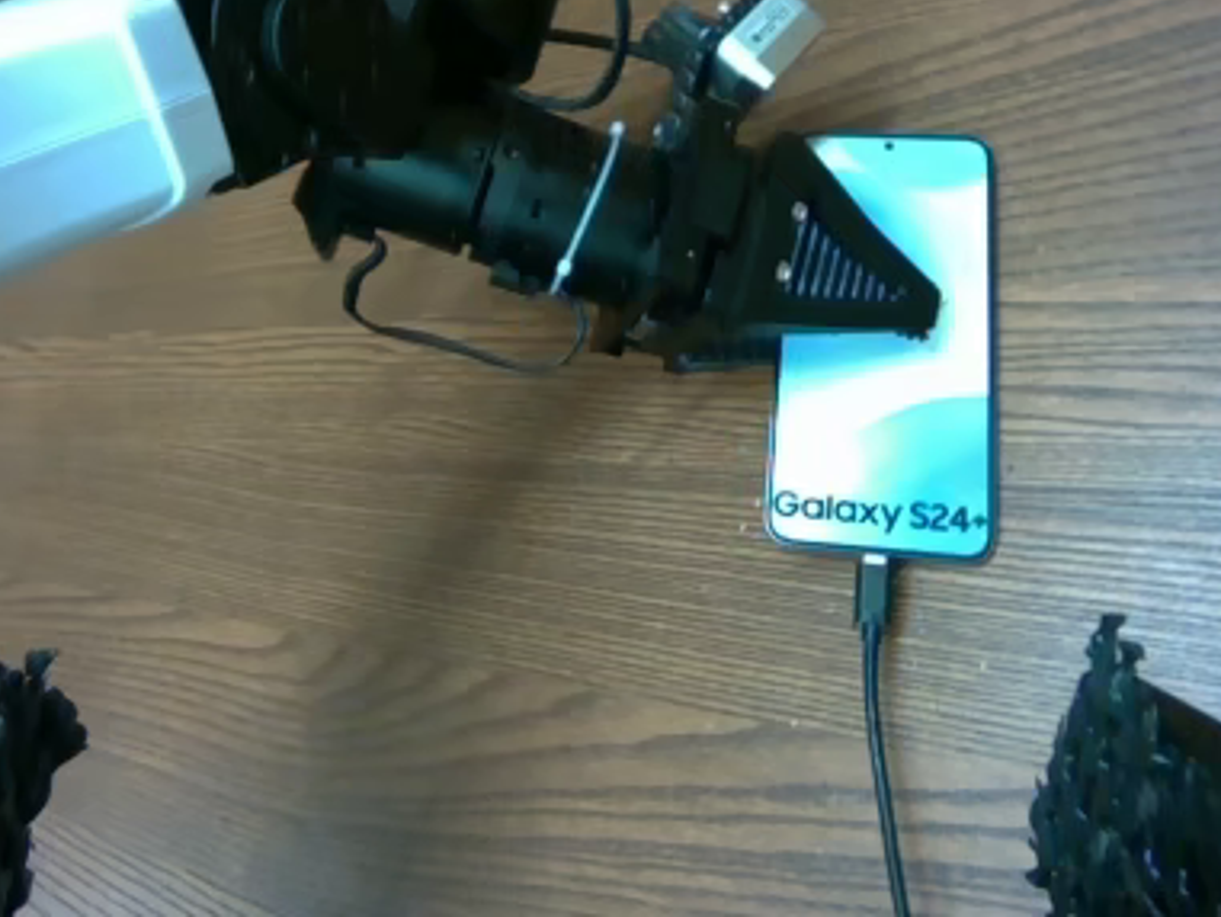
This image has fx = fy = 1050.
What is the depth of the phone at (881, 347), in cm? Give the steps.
True span ≈ 7.6 cm
Opposite edges: (783, 347), (995, 347)
Apparent span = 995 - 783 = 212 px
Distance = focal length · true span / apparent span = 1050 · 7.6 / 212 = 37.6 cm
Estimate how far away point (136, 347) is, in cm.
68.0
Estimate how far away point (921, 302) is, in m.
0.360
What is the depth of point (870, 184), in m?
0.407
